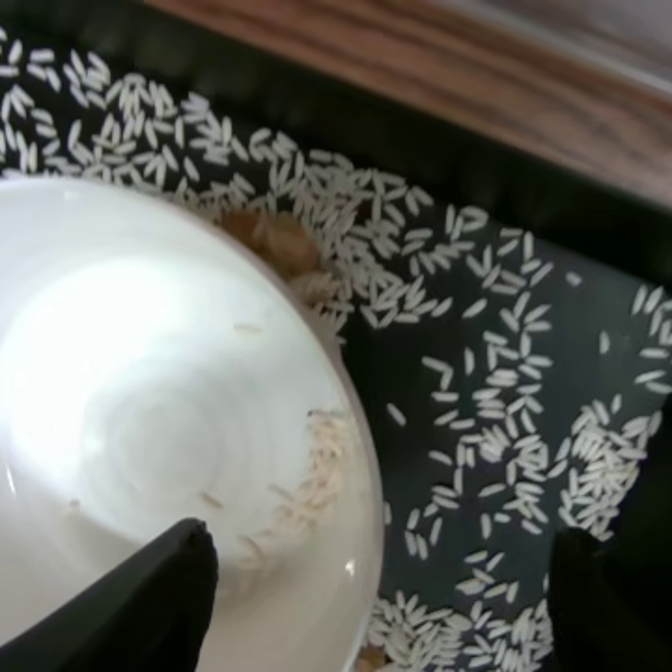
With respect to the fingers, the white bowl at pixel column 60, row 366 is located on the left.
